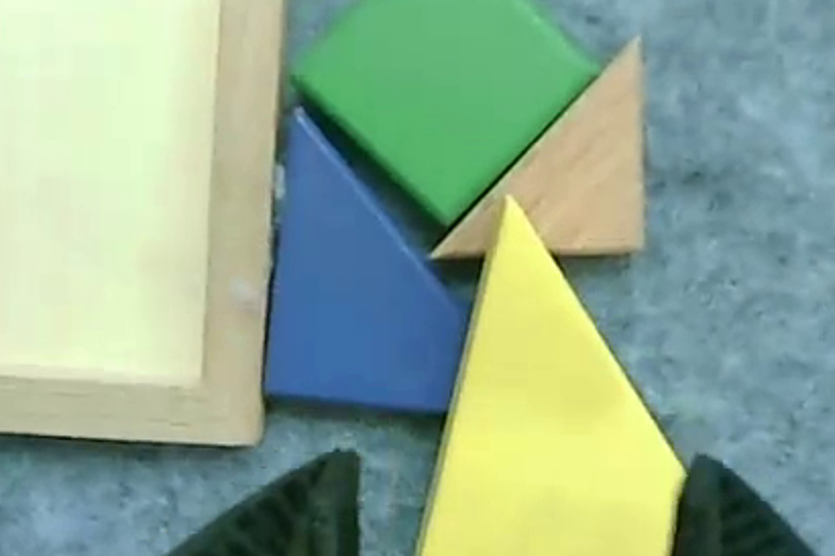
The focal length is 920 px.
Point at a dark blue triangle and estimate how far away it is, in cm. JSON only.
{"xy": [347, 308], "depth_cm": 15.4}
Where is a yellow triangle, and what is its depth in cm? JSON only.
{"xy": [542, 469], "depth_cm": 15.0}
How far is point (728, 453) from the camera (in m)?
0.158
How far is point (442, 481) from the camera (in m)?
0.152
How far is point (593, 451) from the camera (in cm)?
15.0
